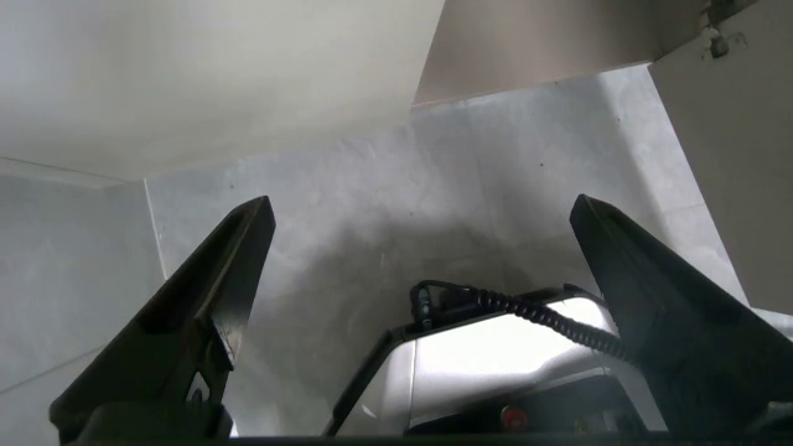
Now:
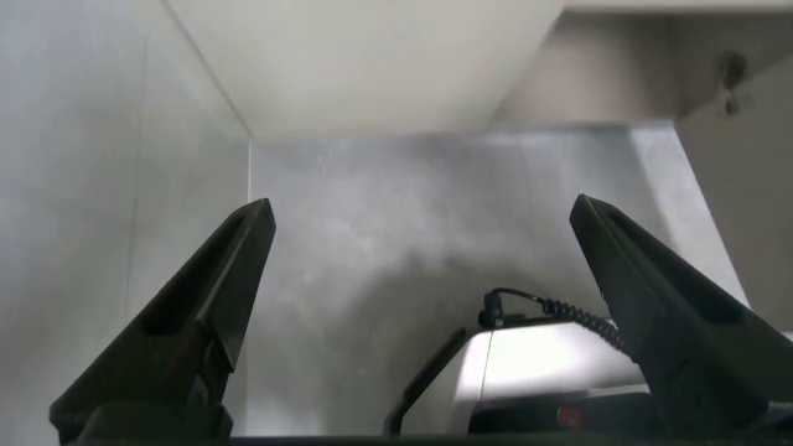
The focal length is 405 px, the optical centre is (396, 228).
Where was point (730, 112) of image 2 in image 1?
[716, 55]
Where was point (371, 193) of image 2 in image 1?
[294, 203]
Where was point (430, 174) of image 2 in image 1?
[360, 167]
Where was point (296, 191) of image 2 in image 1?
[207, 215]
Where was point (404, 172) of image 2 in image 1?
[329, 171]
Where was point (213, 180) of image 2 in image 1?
[75, 254]
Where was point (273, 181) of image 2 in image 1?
[177, 208]
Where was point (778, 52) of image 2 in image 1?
out of view
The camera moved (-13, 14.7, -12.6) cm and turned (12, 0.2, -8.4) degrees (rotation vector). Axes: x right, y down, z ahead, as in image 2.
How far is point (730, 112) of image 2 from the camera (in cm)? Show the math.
Match in image 1: (716, 55)
Lens distortion: small
With the camera's turn undone = (716, 55) rotated by (-12, -0.2, 8.4) degrees = (712, 193)
Disparity in y = 193 - 112 = 81 px
Pixels from centre = 193 - 228 = -35 px
Depth = (focal length * move down - pixels from centre * move ahead) / disparity = (405 * 14.7 - (-35) * (-12.6)) / 81 = (5953.5 - 441) / 81 = 5512.5 / 81 = 68.1 cm
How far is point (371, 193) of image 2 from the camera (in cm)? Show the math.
Match in image 1: (294, 203)
Lens distortion: small
With the camera's turn undone = (294, 203) rotated by (-12, -0.2, 8.4) degrees = (290, 273)
Disparity in x = 290 - 371 = -81 px
Pixels from centre = 290 - 396 = -106 px
Depth = (focal length * move right - pixels from centre * move ahead) / disparity = (405 * (-13) - (-106) * (-12.6)) / (-81) = (-5265 - 1335.6) / (-81) = -6600.6 / (-81) = 81.5 cm
